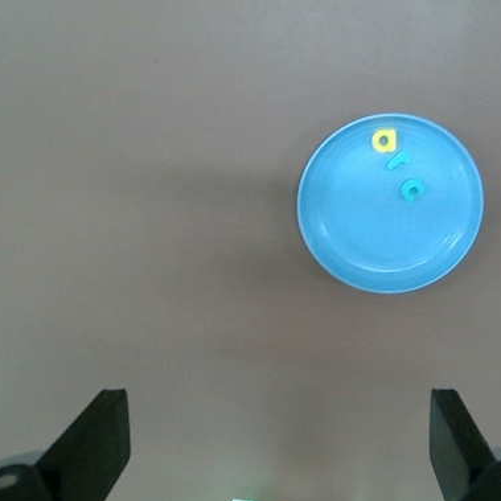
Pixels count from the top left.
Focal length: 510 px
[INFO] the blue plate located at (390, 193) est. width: 197 millimeters
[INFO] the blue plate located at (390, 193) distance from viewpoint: 564 millimeters
